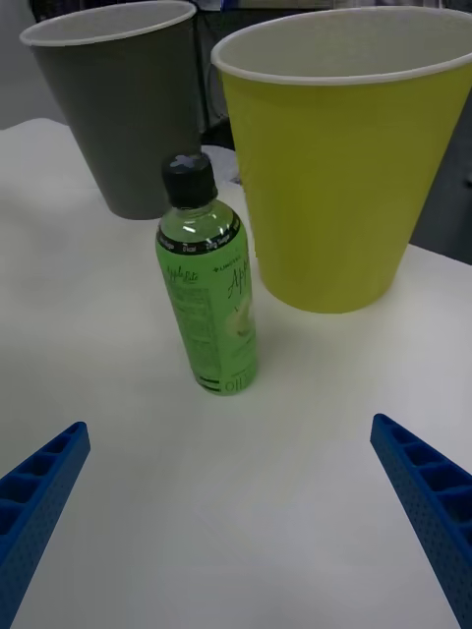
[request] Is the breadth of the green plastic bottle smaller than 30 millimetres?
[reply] No.
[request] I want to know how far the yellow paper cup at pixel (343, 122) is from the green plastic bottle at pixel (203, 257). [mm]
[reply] From the yellow paper cup at pixel (343, 122) to the green plastic bottle at pixel (203, 257) it is 127 millimetres.
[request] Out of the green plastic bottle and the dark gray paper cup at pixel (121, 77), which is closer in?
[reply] Between the dark gray paper cup at pixel (121, 77) and the green plastic bottle, the nearer to the camera turns out to be the green plastic bottle.
